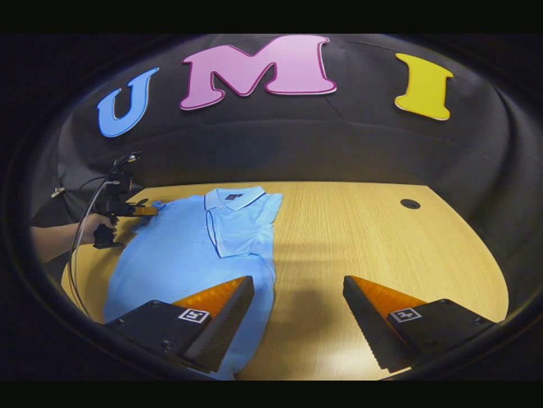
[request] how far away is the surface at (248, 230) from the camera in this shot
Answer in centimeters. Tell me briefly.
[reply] 34.0 centimeters, roughly.
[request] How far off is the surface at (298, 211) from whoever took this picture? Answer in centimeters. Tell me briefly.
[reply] I'd estimate 38.4 centimeters.
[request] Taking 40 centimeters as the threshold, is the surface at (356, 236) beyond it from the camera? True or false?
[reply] False
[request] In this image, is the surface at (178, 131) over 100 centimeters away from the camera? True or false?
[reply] False
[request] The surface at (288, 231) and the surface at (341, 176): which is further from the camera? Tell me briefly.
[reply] The surface at (341, 176), it's more distant.
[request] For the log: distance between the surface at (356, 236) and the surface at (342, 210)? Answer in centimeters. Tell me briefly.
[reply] It comes to 9.4 centimeters.
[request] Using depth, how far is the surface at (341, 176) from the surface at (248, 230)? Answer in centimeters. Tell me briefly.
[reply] I get 33.9 centimeters.
